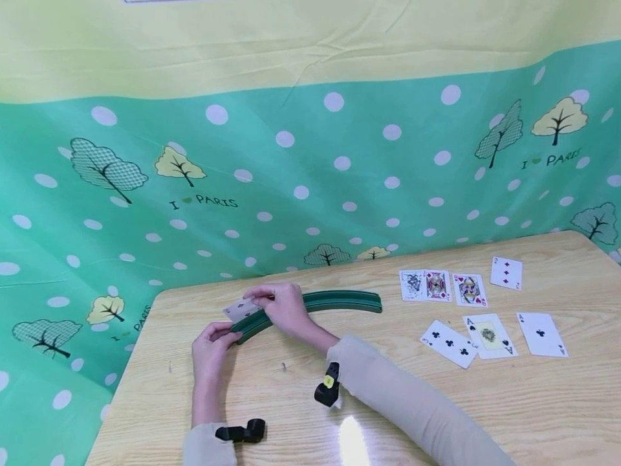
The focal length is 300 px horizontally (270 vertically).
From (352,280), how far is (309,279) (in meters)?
0.097

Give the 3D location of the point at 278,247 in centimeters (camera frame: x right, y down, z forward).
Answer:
(-6.6, 3.3, 62.7)

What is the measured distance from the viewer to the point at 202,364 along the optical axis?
498 mm

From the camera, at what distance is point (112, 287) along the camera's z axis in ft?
2.077

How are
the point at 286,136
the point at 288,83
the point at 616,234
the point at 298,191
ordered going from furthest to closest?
the point at 616,234 → the point at 298,191 → the point at 286,136 → the point at 288,83

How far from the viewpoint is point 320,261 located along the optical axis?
2.235ft

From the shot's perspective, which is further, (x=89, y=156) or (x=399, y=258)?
(x=399, y=258)

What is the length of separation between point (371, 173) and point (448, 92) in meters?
0.164

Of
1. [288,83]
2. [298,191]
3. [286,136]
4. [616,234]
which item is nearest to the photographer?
[288,83]

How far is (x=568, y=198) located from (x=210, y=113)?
2.324 ft

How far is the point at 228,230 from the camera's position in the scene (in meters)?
0.588

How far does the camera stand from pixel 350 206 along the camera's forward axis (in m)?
0.544

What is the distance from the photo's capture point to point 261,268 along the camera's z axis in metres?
0.694

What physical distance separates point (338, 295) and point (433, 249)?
0.266m

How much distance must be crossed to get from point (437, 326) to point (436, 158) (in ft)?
1.097

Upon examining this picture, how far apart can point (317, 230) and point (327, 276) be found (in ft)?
0.490

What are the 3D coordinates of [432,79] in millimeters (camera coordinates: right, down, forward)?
(158, -221, 380)

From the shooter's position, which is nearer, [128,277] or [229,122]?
[229,122]

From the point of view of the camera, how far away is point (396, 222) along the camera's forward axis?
1.892 feet

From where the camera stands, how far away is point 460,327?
1.745 feet

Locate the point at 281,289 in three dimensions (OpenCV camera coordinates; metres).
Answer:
(-0.047, 0.102, 0.493)

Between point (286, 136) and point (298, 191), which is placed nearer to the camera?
point (286, 136)

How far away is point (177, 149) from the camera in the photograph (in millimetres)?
448
